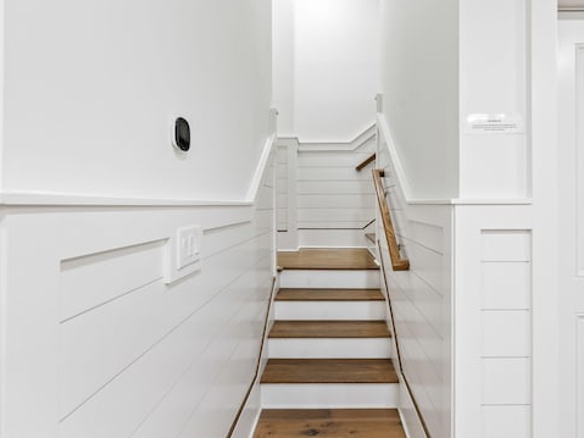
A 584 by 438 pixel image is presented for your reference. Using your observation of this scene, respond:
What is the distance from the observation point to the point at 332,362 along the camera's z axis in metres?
2.55

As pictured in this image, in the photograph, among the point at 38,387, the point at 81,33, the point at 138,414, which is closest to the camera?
the point at 38,387

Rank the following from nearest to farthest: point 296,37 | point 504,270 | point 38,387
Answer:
point 38,387 < point 504,270 < point 296,37

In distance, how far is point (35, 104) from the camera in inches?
24.0

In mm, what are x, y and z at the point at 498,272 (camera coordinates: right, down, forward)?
(654, 170, 1362)

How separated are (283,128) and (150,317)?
3372 mm

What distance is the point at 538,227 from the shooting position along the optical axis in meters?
1.33

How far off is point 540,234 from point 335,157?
3164 mm

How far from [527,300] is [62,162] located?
1317mm

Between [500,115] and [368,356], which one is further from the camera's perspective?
[368,356]

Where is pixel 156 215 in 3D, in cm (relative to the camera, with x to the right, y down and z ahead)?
(-29, -1, 99)

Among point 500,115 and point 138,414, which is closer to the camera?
point 138,414

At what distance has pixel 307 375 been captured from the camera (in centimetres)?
244

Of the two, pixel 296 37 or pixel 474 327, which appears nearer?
pixel 474 327

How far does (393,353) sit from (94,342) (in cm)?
207

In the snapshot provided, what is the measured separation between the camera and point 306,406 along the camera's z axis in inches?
94.2

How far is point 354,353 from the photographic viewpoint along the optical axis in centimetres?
262

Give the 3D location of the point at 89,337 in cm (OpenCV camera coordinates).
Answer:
(-32, 19, 74)

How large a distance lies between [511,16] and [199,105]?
1.01 m

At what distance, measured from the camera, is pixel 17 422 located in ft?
1.85

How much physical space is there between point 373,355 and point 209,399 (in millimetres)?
1426

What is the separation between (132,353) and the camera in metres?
0.89

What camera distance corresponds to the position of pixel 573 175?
1431 millimetres
